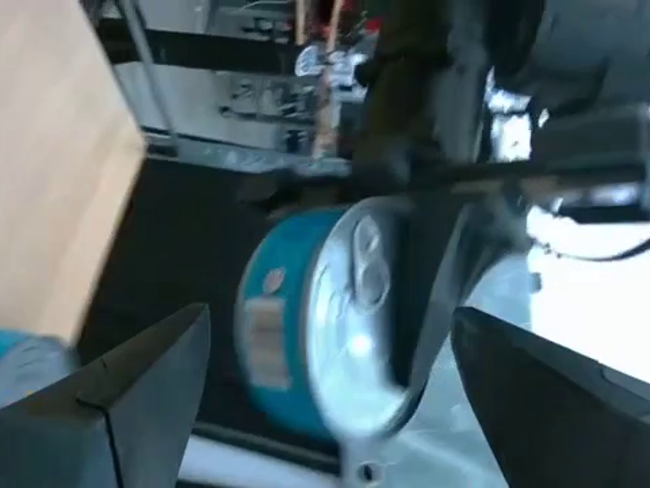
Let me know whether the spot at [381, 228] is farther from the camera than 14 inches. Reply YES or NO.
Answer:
NO
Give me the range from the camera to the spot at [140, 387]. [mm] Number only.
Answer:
63
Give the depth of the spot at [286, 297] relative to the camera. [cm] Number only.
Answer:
14.0
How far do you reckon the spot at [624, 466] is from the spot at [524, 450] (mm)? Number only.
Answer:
20
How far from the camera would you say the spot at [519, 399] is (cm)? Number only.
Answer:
8.0
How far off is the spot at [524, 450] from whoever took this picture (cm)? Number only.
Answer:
7.8
